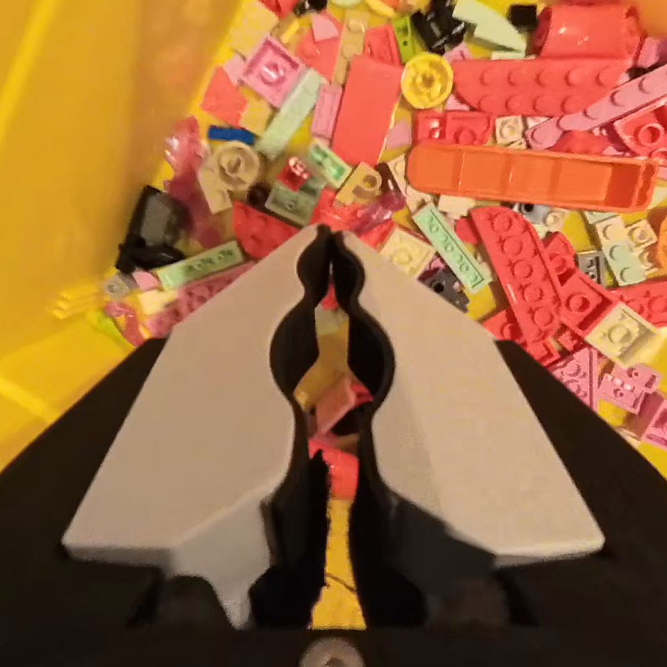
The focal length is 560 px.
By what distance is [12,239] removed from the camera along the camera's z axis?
151 mm

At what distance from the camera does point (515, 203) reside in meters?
0.17

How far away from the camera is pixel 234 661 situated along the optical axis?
5.4 centimetres

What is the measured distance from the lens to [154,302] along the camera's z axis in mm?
203

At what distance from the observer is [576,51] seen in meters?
0.15

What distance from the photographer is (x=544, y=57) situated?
158 millimetres

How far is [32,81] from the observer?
123mm

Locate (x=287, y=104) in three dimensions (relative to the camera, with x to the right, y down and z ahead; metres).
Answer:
(-0.015, -0.077, 0.179)

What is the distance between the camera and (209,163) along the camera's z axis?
187mm

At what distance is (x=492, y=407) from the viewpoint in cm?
8.4
